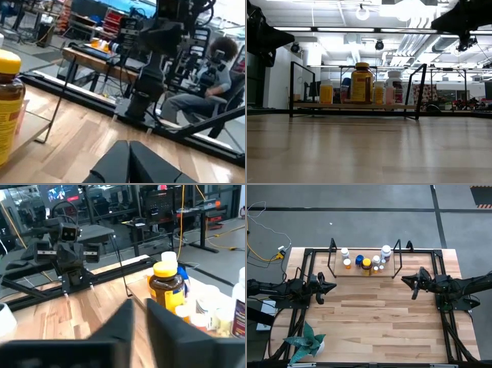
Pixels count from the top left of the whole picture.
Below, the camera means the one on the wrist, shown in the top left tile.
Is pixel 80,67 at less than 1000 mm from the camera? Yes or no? no
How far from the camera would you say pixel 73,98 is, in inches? about 30.3 in
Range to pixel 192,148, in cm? about 74.1 cm
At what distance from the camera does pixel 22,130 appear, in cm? about 40.5 cm
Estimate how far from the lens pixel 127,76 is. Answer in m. about 1.699 m
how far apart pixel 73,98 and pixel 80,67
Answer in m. about 1.330 m
